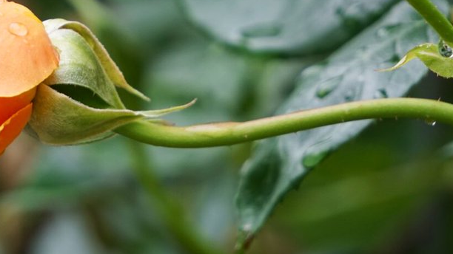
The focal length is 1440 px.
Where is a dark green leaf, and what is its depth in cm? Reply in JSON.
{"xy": [325, 91], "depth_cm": 29.3}
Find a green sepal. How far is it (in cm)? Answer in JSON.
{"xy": [80, 117], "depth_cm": 25.4}
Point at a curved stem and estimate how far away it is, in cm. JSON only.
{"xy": [320, 119], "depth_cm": 25.2}
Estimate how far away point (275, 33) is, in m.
0.334
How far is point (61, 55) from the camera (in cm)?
25.9
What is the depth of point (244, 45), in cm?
33.8
